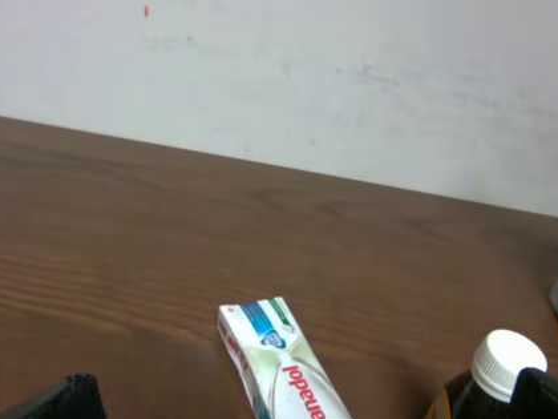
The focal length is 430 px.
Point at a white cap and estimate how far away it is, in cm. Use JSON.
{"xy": [508, 353], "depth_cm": 20.6}
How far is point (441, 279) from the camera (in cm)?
45.3
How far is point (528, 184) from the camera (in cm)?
61.6
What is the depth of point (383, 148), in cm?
59.7
